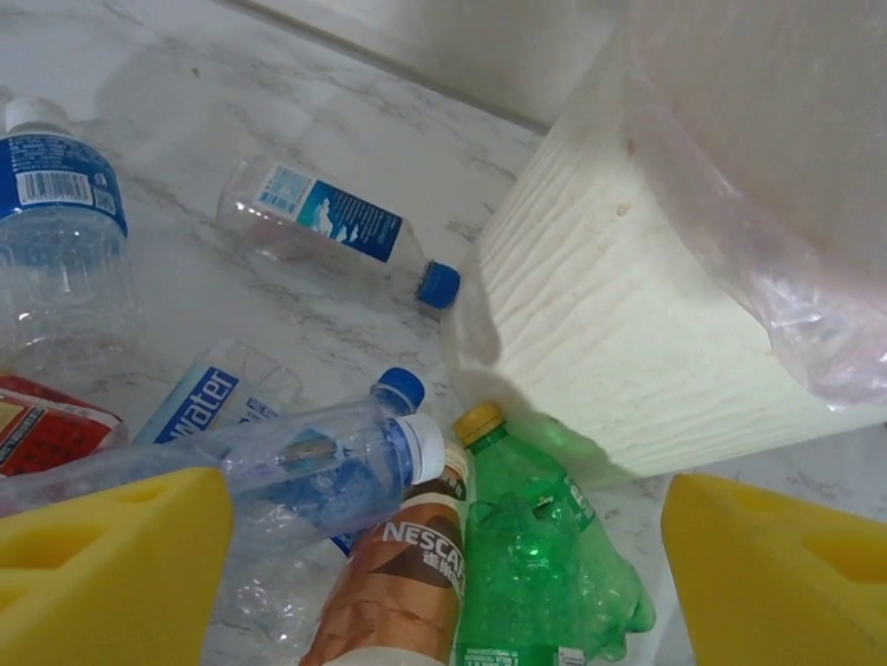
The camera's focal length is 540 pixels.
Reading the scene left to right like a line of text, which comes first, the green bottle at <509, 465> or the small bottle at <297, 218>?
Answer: The small bottle.
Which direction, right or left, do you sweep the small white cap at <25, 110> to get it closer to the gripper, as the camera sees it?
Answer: Right.
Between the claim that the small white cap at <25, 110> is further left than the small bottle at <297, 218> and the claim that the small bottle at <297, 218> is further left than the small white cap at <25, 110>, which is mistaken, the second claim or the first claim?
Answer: The second claim.
